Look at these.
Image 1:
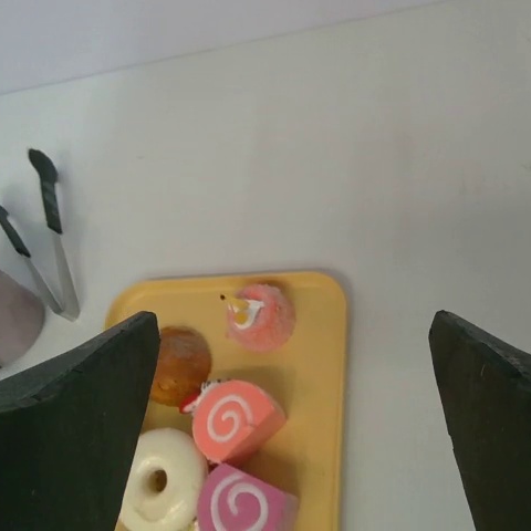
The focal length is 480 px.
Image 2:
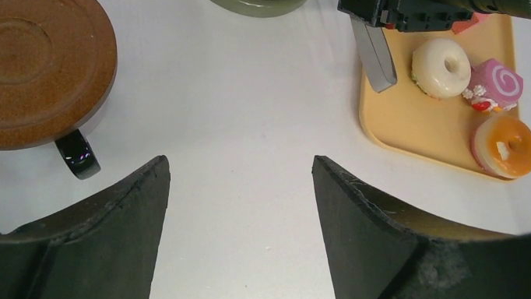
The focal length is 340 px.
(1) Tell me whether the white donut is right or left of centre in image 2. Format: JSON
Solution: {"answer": "right"}
